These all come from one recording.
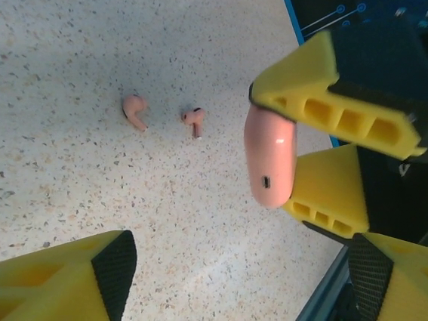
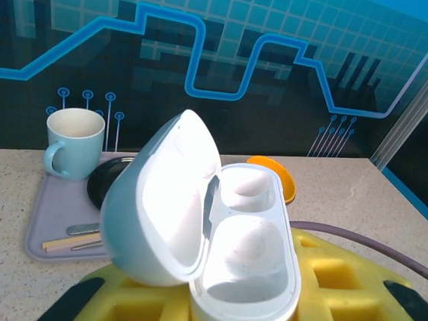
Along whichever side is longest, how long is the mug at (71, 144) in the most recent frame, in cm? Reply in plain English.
Tip to tip, the mug at (71, 144) in the most recent frame measures about 12.0 cm.
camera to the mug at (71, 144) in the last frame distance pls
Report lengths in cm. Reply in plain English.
Along the camera's viewing axis, the mug at (71, 144) in the last frame is 44.4 cm out.
